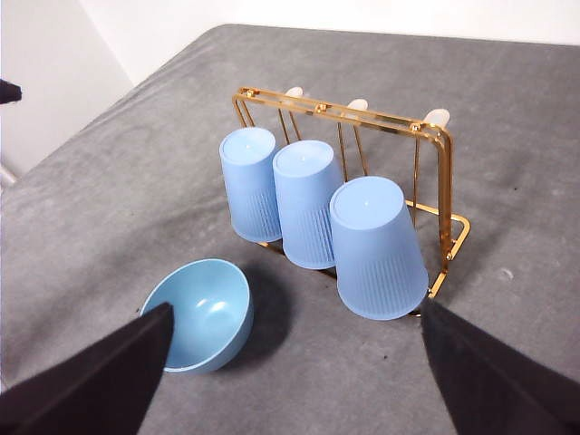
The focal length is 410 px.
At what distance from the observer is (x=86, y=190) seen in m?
0.70

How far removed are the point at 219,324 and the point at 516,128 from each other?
42.5cm

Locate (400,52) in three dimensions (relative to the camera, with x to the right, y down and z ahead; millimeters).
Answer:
(174, -277, 693)

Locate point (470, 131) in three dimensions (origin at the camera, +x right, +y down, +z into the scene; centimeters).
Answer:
(22.2, -10.8, 52.6)

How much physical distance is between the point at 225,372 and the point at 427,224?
0.27 m

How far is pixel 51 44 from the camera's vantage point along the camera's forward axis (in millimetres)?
1317

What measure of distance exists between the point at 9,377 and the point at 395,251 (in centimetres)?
48.5

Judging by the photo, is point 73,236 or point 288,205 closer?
point 288,205

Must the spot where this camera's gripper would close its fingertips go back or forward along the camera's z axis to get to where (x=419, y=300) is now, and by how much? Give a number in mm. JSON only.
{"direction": "forward", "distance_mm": 217}

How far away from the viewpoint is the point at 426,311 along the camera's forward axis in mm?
119

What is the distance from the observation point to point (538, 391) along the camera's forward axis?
7.4cm

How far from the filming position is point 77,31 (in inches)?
53.63

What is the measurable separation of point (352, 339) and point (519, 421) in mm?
330

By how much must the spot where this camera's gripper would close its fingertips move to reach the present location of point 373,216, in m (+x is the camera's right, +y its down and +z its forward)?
(0.055, -0.030, 0.175)

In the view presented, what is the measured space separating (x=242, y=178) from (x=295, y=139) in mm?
248

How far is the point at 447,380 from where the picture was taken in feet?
0.34

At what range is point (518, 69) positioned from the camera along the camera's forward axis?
576 millimetres

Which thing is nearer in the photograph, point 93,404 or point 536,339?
point 93,404

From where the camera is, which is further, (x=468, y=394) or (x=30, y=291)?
(x=30, y=291)

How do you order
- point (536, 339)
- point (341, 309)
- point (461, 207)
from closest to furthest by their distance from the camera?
point (536, 339), point (341, 309), point (461, 207)

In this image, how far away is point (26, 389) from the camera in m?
0.08

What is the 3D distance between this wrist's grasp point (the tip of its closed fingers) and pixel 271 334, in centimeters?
31.7

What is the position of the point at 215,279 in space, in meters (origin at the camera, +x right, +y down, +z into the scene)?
(-0.090, 0.069, 0.447)

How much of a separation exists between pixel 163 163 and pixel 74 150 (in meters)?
0.24

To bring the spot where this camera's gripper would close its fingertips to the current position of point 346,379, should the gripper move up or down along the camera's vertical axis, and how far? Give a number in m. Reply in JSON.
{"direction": "down", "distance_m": 0.119}

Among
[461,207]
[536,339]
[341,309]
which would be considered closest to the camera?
[536,339]

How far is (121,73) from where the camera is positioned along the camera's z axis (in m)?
1.52
